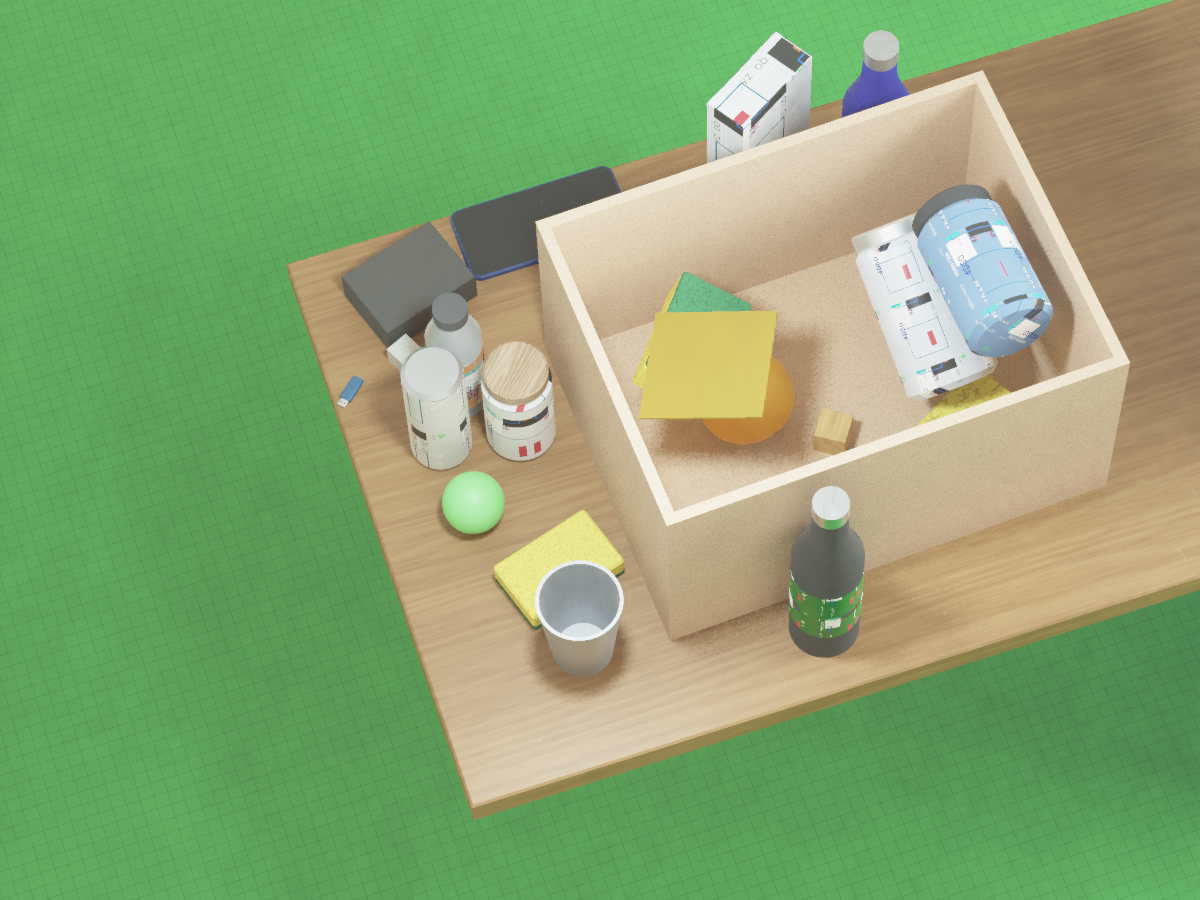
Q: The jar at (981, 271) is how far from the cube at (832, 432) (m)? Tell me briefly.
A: 0.23 meters
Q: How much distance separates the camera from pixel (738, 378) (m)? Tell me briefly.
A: 3.26 meters, roughly.
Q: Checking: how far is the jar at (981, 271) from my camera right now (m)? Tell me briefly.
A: Approximately 3.23 meters.
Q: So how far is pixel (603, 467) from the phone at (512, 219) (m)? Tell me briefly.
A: Roughly 0.28 meters in a straight line.
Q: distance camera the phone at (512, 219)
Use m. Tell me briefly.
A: Roughly 3.51 meters from the viewpoint.
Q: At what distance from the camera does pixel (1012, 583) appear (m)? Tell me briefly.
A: That's 3.34 meters.
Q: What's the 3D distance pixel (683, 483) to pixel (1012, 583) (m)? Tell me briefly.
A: Somewhere around 0.29 meters.
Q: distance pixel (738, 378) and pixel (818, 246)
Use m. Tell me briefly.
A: About 0.25 meters, straight-line.
